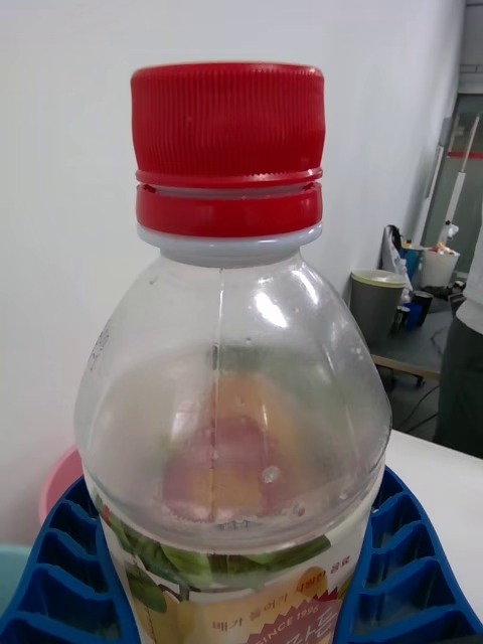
which is nearer, the surface at (x=212, y=21) or the surface at (x=361, y=305)

the surface at (x=212, y=21)

So how far away from us is the surface at (x=411, y=248) in this picture? I need it in feet.

about 7.5 feet

Given the surface at (x=70, y=36) and the surface at (x=73, y=358), return the one closer to the camera.

the surface at (x=70, y=36)

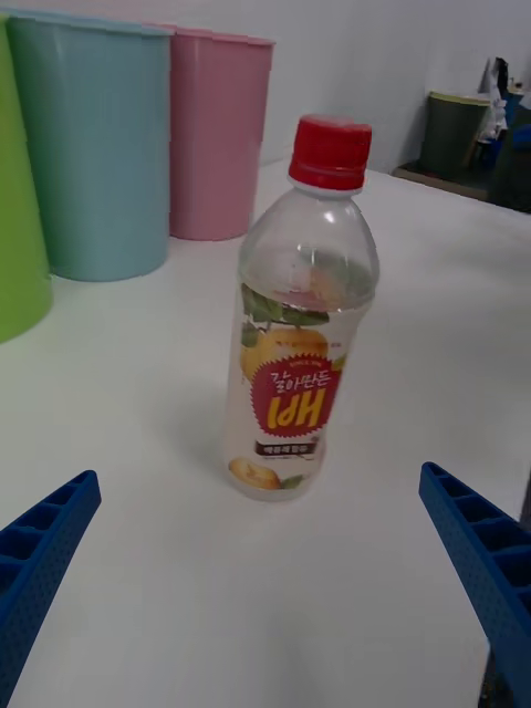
which is nearer, the surface at (x=483, y=443) or the surface at (x=207, y=82)

the surface at (x=483, y=443)

So how far away from us is the surface at (x=103, y=398) in this picture? I need it in feet.

about 1.1 feet

Given the surface at (x=132, y=301) and the surface at (x=458, y=169), return the one closer to the camera.

the surface at (x=132, y=301)

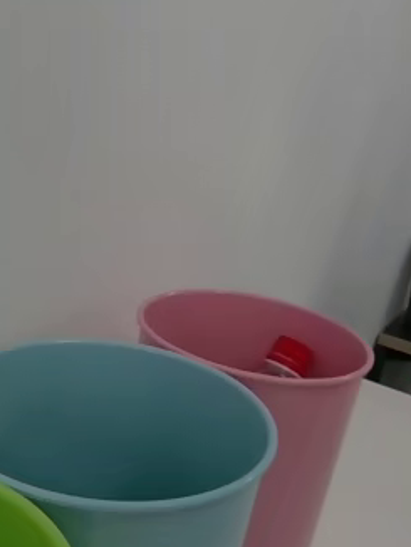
which is nearer, the surface at (x=410, y=309) or the surface at (x=114, y=507)

the surface at (x=114, y=507)

So how far away from us is the surface at (x=198, y=26) in this picture? I need it in feet.

about 1.8 feet

Given the surface at (x=358, y=304) and the surface at (x=312, y=118), return the one closer to the camera.

the surface at (x=312, y=118)

